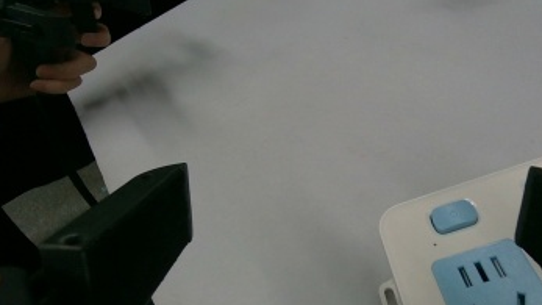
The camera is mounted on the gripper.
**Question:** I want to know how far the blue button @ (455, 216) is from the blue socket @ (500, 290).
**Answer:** 0.032m.

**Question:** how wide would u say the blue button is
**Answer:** 0.011m.

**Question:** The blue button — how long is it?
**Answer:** 0.019m.

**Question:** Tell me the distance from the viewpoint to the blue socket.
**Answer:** 0.121m.

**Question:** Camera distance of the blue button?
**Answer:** 0.144m.

